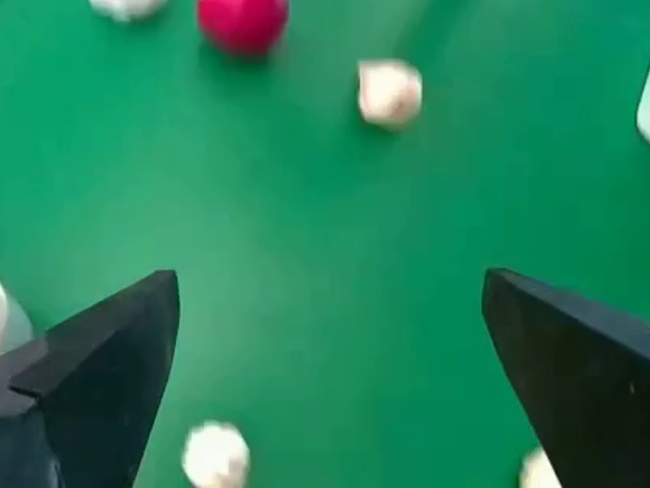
The white garlic-like bulb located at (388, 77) vs the glossy round red fruit located at (242, 3): smaller in real life is the white garlic-like bulb.
In image terms, the vertical direction the white garlic-like bulb must move to reach the glossy round red fruit located at (242, 3) is up.
In the image, the glossy round red fruit located at (242, 3) is, relative to the white garlic-like bulb, on the left.
